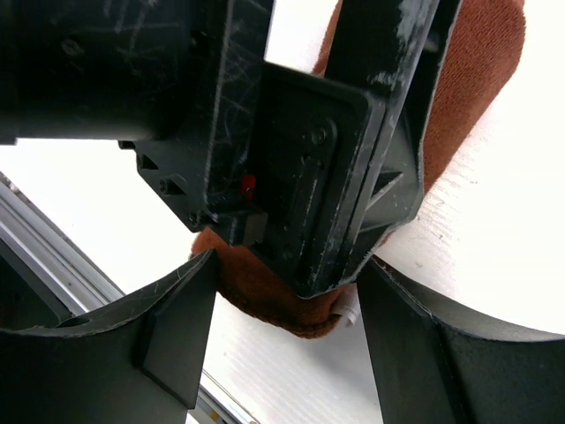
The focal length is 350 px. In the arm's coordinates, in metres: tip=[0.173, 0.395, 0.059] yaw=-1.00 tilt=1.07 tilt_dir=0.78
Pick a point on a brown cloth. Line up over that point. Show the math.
Brown cloth: pixel (487, 41)
Where the gripper would land: (317, 262)
Offset right in the image ≈ 0.082 m
Offset up in the image ≈ 0.079 m
Image right, in the arm's axes = (cos(yaw), sin(yaw)) = (cos(-1.00), sin(-1.00)) = (0.540, -0.841)
Image up, in the arm's axes = (-sin(yaw), cos(yaw)) = (0.841, 0.540)
Move = offset right · image right + offset up · image up = 0.082 · (0.540, -0.841) + 0.079 · (0.841, 0.540) = (0.111, -0.026) m
New position = tip + move = (0.173, 0.395) + (0.111, -0.026) = (0.284, 0.369) m
Length of the move = √(0.111² + (-0.026)²) = 0.114 m
Lined up to begin with (within 0.02 m)? 0.114 ≥ 0.02, so no
